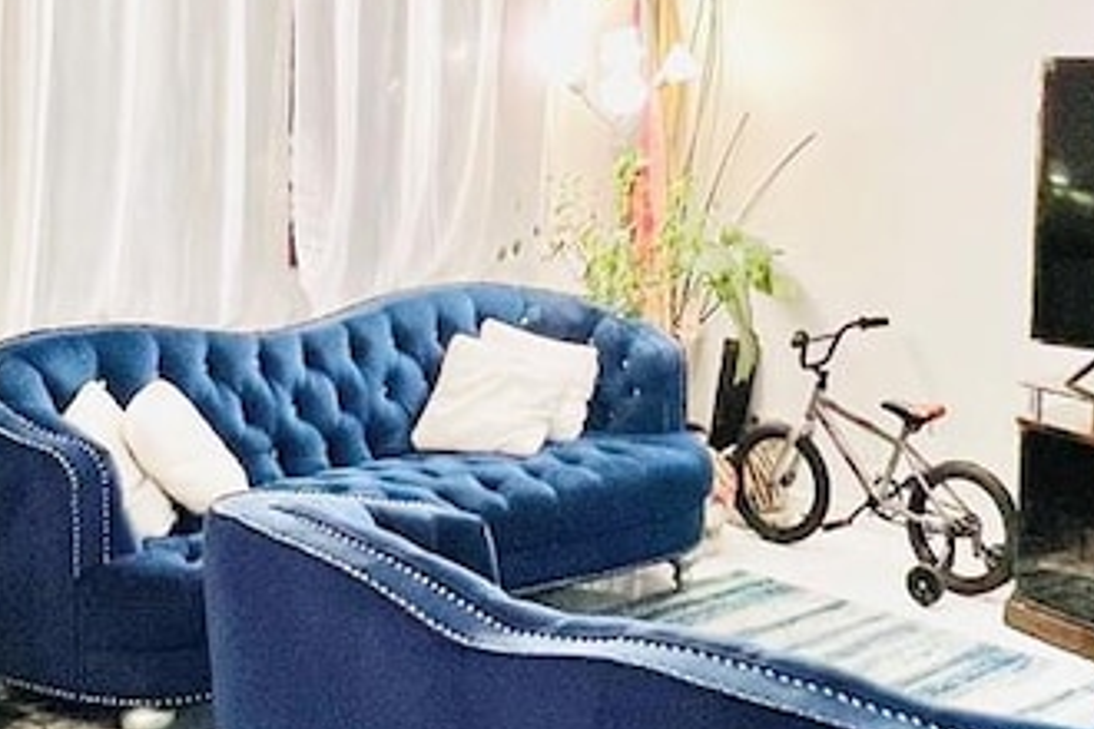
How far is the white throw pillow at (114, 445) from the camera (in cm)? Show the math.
Edges: (79, 388), (168, 537)
Real span ≈ 41.8 cm
Span in pixels = √((168 − 79)² + (537 − 388)²) = 174 px
Focal length ≈ 1660 px
Depth = focal length × real span ÷ span in pixels = 1660 × 41.8 ÷ 174 = 398.8 cm
